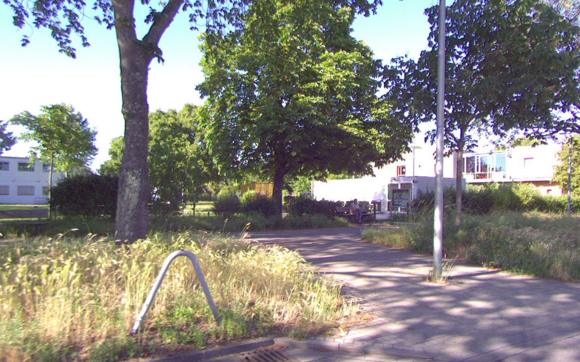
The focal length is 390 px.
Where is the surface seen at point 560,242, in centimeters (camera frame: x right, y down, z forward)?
(668, 147, 1005)

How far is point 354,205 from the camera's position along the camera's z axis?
19.7 m

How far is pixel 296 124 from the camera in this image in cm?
1738

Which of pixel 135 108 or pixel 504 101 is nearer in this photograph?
pixel 135 108

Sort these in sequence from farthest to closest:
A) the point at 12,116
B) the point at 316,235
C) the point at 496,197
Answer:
the point at 496,197
the point at 12,116
the point at 316,235

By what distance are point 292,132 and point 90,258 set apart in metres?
11.2

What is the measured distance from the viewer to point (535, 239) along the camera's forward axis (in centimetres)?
874

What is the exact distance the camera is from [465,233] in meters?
9.71

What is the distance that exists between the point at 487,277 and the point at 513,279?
0.45 metres

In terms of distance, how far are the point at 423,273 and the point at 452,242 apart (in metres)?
3.10

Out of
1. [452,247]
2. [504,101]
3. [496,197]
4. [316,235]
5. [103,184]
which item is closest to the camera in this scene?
[452,247]

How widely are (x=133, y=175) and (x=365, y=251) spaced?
5.63 meters

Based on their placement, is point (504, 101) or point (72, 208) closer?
point (504, 101)

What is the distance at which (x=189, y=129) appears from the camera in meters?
30.7

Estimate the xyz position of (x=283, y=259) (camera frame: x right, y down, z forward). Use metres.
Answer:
(-0.09, 1.14, 5.87)

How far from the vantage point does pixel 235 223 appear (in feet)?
48.9

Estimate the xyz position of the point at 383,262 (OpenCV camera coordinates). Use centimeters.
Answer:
(193, 162, 818)

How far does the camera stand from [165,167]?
15152mm

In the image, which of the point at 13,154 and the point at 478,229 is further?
the point at 13,154

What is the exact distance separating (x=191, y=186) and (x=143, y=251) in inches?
429

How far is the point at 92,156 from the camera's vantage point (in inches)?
2200

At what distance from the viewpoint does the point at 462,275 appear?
734 cm

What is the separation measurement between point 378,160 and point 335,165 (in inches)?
88.4
